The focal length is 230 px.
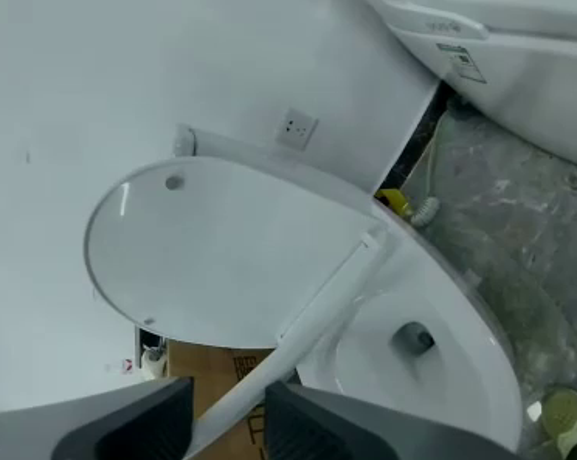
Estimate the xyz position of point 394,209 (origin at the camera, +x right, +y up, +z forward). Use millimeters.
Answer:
(354, 72, 788)

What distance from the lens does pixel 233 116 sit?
1.608ft

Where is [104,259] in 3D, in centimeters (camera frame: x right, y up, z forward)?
(-25.0, -3.4, 25.7)

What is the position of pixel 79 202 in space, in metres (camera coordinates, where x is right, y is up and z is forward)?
(-0.486, 0.087, 0.424)

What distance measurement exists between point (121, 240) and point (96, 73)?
1.186ft

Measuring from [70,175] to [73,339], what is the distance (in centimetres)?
71.7

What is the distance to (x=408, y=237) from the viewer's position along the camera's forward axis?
1.172 feet

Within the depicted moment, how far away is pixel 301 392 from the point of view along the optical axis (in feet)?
0.294

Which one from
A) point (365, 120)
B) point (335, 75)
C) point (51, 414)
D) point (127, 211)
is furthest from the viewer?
point (365, 120)

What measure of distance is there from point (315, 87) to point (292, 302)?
1.563ft

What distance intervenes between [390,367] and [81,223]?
0.809m

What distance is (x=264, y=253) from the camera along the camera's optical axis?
0.328 meters

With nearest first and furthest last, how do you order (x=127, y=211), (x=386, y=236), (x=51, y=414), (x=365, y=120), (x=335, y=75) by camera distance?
(x=51, y=414), (x=127, y=211), (x=386, y=236), (x=335, y=75), (x=365, y=120)

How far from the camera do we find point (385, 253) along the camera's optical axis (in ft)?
1.191

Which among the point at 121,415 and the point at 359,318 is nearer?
the point at 121,415

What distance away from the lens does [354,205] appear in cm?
34.8

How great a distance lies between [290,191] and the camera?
0.942 ft

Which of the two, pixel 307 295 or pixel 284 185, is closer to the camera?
pixel 284 185

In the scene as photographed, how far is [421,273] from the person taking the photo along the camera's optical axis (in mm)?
334

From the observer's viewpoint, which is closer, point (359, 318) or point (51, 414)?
point (51, 414)

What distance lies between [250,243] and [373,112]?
529 mm

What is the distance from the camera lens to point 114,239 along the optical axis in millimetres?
247

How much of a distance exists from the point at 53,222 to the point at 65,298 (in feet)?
0.999
